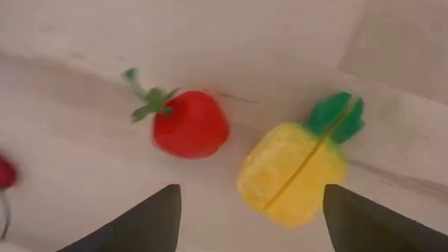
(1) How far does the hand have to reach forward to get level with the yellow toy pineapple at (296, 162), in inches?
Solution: Around 1.4 in.
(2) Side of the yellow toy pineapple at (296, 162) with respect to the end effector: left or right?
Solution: Right.
